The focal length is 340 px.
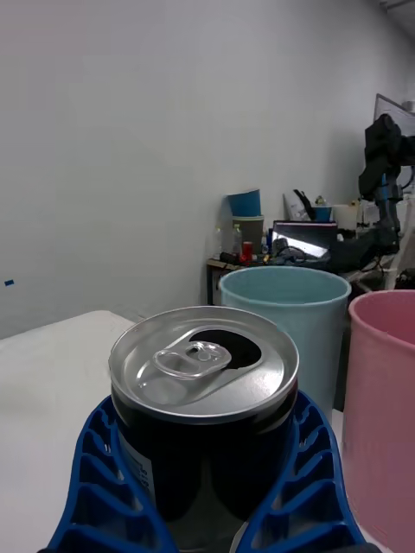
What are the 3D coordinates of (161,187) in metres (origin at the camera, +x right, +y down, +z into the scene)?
(-0.210, -0.448, 1.669)

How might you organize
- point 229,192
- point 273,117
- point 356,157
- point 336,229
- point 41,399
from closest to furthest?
1. point 41,399
2. point 336,229
3. point 229,192
4. point 273,117
5. point 356,157

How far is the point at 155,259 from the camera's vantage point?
5.661ft

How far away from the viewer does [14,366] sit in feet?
2.20

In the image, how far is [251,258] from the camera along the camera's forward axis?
1954 mm

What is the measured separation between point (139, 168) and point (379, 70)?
3.23 metres

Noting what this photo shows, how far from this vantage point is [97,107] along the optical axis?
135.8 centimetres

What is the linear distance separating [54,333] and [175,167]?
1160mm

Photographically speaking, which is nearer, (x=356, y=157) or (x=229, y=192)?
(x=229, y=192)

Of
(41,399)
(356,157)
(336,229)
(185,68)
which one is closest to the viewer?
(41,399)

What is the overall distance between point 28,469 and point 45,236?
1039mm

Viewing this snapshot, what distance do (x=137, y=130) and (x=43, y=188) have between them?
1.688 feet

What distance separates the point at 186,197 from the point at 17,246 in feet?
2.88

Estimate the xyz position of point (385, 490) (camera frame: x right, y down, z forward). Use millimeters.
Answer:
(172, 201, 319)

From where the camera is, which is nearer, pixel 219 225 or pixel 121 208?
pixel 121 208

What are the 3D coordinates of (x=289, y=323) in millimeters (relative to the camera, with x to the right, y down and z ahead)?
(92, 48, 367)

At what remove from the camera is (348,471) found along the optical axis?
0.36 m

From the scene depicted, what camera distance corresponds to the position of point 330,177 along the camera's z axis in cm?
305.1

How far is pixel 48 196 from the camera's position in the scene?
1.28 m

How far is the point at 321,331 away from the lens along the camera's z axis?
37.5 centimetres

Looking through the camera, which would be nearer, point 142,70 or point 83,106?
point 83,106

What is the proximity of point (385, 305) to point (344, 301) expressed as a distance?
0.179ft

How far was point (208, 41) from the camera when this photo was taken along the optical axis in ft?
5.63
